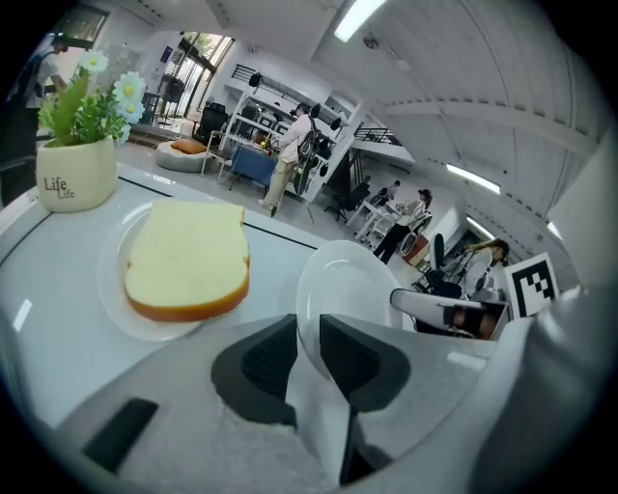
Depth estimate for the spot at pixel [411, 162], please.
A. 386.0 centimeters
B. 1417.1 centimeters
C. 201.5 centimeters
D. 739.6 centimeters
A.
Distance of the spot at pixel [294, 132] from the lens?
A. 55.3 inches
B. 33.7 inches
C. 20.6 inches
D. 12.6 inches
A.
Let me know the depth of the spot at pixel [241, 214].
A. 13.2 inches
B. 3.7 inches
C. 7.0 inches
C.
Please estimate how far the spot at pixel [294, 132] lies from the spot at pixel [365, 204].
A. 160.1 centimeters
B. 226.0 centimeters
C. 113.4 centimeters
B.
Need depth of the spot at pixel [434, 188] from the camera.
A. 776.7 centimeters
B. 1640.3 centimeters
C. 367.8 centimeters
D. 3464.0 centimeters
C.
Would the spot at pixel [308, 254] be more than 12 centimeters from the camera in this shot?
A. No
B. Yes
B.
